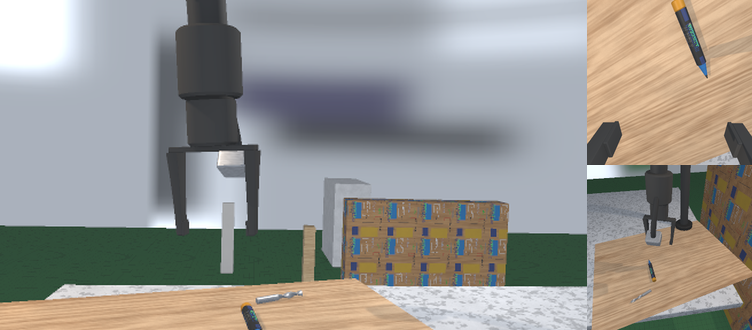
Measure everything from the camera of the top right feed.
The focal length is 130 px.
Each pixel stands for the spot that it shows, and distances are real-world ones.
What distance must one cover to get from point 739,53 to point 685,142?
193 millimetres

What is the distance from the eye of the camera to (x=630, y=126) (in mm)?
230

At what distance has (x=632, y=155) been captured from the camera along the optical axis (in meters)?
0.268

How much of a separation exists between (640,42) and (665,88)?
7.6 centimetres

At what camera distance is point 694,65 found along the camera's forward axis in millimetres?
181

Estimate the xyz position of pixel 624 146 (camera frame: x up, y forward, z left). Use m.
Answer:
(-0.127, 0.254, 0.089)

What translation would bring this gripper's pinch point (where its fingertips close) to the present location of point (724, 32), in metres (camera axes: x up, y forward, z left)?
(0.095, 0.079, -0.069)

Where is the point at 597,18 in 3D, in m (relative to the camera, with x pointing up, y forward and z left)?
(0.075, 0.151, 0.083)

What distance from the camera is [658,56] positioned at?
17.3cm

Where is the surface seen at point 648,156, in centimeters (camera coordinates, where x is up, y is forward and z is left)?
(-15.7, 27.1, 4.5)

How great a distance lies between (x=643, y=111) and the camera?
0.216m

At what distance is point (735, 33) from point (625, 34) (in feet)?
0.460

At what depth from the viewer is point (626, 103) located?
0.207 meters

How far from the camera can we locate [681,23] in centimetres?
14.4

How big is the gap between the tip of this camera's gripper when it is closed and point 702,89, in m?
0.129

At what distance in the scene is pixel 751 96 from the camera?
20.8 centimetres

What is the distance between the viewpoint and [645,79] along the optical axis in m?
0.189

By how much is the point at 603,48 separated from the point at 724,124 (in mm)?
237

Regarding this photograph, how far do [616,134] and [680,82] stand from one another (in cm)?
12.8

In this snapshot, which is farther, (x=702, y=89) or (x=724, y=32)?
(x=702, y=89)

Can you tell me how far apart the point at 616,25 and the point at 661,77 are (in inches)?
3.41
